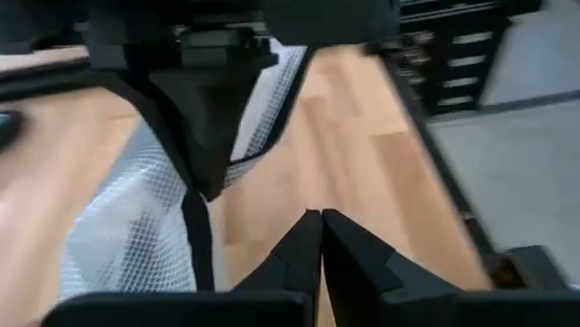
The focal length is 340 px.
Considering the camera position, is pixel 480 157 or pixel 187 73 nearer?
pixel 187 73

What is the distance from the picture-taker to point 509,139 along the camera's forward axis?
1534 mm

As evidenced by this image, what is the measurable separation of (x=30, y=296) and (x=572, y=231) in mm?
1566

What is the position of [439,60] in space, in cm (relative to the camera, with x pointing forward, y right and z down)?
(57.3, 25.3, -17.5)

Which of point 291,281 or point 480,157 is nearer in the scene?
point 291,281

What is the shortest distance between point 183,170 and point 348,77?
0.375 m

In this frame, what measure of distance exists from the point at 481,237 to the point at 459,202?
0.039m

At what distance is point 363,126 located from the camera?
0.417 meters

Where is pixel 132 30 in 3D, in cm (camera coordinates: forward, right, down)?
(13.6, -6.3, -5.3)

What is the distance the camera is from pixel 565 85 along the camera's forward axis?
68.01 inches

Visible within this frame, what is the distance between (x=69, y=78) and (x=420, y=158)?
22.26 inches

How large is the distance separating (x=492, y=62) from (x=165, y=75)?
0.610 meters

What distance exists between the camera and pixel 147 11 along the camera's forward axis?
0.434 ft

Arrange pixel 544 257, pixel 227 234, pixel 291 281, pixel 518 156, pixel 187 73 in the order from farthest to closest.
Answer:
1. pixel 518 156
2. pixel 227 234
3. pixel 544 257
4. pixel 187 73
5. pixel 291 281

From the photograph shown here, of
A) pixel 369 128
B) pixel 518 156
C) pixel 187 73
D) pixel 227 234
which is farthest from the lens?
pixel 518 156

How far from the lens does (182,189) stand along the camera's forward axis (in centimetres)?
19.1

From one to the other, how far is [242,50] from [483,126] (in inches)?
69.29

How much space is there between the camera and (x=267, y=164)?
0.397m

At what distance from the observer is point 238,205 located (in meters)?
0.363

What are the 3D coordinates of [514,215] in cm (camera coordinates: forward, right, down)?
(128.4, 86.6, 20.0)

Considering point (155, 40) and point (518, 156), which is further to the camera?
point (518, 156)

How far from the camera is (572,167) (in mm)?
1393

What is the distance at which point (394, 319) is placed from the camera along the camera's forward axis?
0.051 meters
